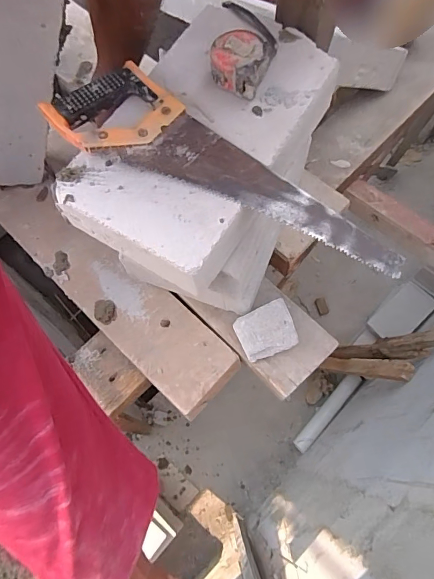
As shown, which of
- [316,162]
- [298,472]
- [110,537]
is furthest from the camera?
[298,472]

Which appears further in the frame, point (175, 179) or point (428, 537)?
point (428, 537)

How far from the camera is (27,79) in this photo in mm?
454

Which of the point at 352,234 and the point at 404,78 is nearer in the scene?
the point at 352,234

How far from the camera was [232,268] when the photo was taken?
0.486 metres

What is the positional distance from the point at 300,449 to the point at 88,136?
2.158m

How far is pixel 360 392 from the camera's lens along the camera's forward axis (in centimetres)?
219.3

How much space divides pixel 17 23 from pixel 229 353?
45.6 centimetres

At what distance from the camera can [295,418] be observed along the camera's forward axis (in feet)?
7.973

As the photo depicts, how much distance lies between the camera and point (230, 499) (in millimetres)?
2239

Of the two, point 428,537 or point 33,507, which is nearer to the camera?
point 33,507

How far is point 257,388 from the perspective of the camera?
257.0 cm

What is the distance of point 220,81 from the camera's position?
0.475 metres

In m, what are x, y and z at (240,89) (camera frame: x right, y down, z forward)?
(0.027, -0.227, 0.469)

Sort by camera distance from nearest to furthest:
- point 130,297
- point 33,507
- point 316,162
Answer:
point 33,507, point 130,297, point 316,162

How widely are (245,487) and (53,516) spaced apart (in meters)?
2.259

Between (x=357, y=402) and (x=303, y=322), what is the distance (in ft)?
5.674

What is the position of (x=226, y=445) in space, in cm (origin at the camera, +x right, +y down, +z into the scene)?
(5.8, 90.8, 240.3)

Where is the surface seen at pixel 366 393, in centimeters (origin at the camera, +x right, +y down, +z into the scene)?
(77.8, 54.3, 214.9)

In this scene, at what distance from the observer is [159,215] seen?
0.433 meters

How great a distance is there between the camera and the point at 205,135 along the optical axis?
45.9 cm

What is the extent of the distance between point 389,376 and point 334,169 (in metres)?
1.147

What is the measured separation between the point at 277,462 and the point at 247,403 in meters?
0.379
